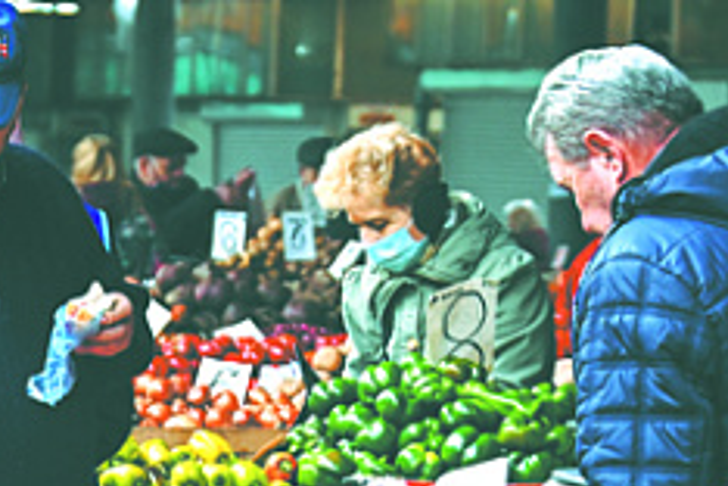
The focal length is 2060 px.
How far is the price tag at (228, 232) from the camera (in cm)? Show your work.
Edges: (230, 209), (226, 262)
Physical size ≈ 26.9 cm
Size in the image = sqrt((230 - 226)^2 + (262 - 209)^2) = 53 px
Depth = focal length * physical size / size in the image = 2060 * 26.9 / 53 = 1045.5 cm
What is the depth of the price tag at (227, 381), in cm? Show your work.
Edges: (196, 371), (250, 384)
Physical size ≈ 21.4 cm
Size in the image = sqrt((250 - 196)^2 + (384 - 371)^2) = 56 px
Depth = focal length * physical size / size in the image = 2060 * 21.4 / 56 = 787.2 cm
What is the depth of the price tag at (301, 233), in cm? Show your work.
Edges: (297, 211), (300, 262)
Physical size ≈ 25.3 cm
Size in the image = sqrt((300 - 297)^2 + (262 - 211)^2) = 51 px
Depth = focal length * physical size / size in the image = 2060 * 25.3 / 51 = 1021.9 cm
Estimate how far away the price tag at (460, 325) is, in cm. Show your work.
Edges: (480, 279), (480, 367)
Physical size ≈ 29.8 cm
Size in the image = 367 - 279 = 88 px
Depth = focal length * physical size / size in the image = 2060 * 29.8 / 88 = 697.6 cm
